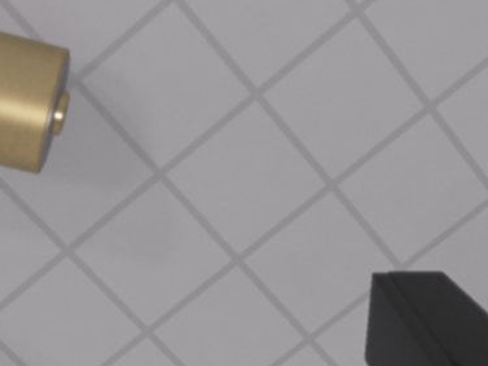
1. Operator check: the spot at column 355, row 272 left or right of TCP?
right
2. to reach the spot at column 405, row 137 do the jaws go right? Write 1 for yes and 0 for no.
1
